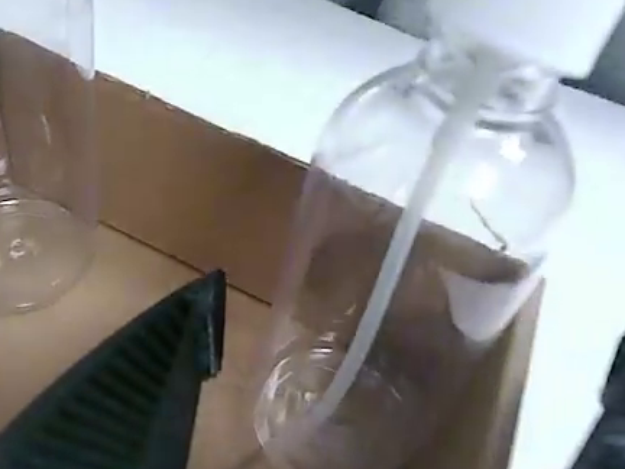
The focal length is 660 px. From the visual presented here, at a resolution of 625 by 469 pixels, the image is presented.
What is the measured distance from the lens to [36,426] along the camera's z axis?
8.9 cm

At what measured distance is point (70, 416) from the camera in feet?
0.301

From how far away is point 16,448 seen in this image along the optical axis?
85mm

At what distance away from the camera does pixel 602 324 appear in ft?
0.848

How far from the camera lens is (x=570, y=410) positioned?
0.231 metres
